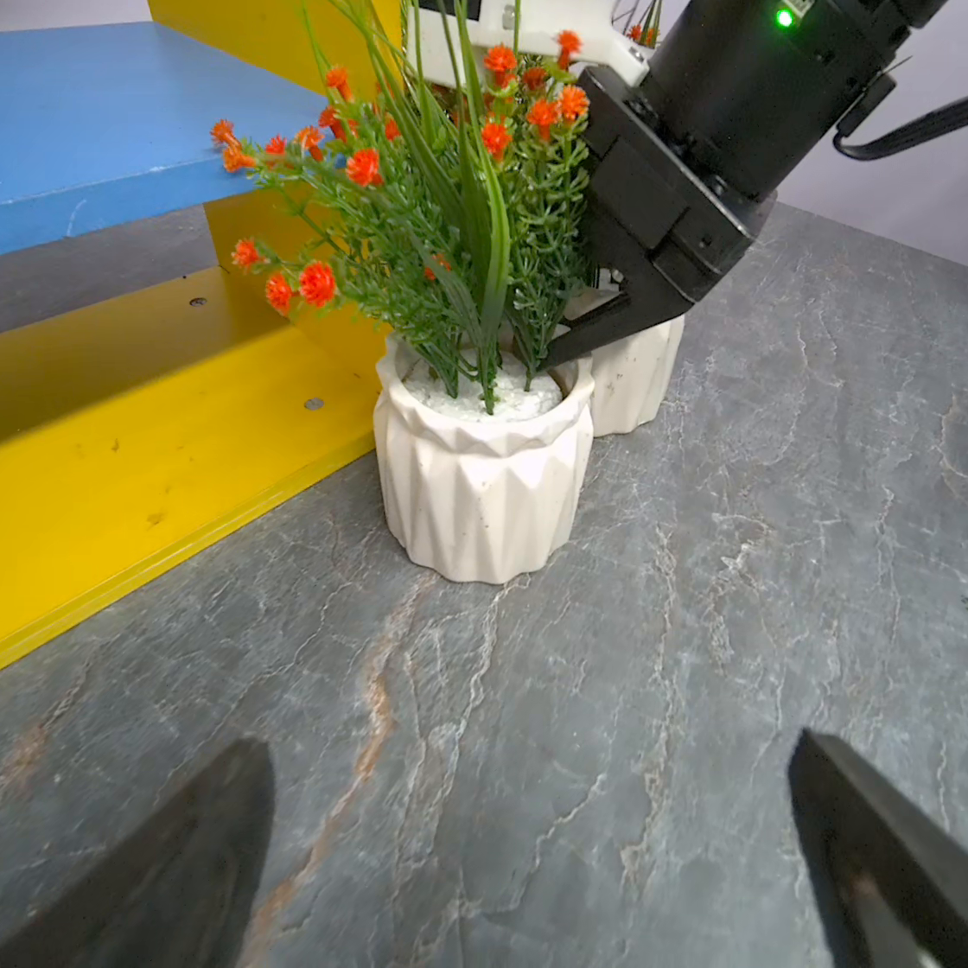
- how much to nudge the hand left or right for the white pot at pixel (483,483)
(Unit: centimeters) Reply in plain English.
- With respect to the gripper tips, the lateral displacement of the white pot at pixel (483,483) is 1.3 cm left.
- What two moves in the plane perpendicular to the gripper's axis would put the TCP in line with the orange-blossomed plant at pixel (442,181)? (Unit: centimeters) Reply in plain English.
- Aligning the claw with the orange-blossomed plant at pixel (442,181) in the gripper's frame takes 2.2 cm left and 7.5 cm up.
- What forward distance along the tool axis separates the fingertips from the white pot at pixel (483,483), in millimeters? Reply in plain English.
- The approach-axis offset between the TCP and the white pot at pixel (483,483) is 118 mm.
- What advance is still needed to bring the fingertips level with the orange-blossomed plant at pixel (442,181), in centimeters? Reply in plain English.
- In the pointing direction, the distance still to close between the jaws and the orange-blossomed plant at pixel (442,181) is 11.7 cm.
